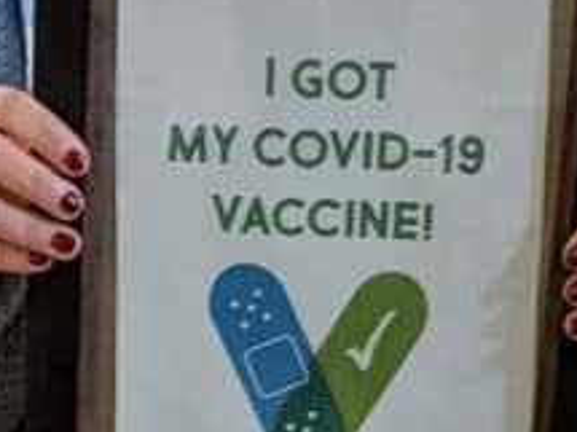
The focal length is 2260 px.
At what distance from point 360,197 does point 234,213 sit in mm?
41

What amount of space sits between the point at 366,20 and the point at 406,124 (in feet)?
0.12

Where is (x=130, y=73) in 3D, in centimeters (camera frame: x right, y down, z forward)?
(-5, -4, 71)

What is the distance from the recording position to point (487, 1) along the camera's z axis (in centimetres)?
70

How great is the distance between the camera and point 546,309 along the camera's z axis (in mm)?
732

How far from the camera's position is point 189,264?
2.42 feet

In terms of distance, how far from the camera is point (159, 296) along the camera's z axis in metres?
0.74

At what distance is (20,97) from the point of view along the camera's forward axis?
71 cm

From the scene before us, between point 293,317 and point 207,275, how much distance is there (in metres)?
0.03

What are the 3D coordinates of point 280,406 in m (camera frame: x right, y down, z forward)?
(0.00, 0.06, 0.75)

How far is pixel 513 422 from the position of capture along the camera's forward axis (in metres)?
0.74

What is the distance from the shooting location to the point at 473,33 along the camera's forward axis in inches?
27.7

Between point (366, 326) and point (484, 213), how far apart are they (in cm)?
5

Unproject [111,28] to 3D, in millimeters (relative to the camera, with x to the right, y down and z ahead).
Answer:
(-55, -58, 704)

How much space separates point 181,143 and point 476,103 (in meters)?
0.09

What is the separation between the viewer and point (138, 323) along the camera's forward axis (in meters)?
0.74

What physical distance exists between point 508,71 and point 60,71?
0.46 feet

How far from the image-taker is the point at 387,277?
2.41ft
